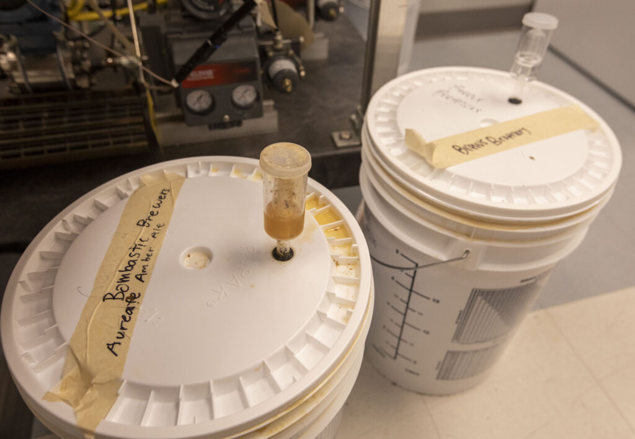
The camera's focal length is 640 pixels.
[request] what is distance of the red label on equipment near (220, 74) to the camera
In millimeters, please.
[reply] 865 mm
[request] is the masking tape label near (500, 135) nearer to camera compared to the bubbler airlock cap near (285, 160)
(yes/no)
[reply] No
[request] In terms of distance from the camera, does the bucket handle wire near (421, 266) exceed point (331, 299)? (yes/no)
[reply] Yes
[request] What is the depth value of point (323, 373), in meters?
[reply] 0.60 m
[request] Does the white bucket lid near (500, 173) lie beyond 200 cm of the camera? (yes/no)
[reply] No
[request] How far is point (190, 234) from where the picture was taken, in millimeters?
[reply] 696 mm
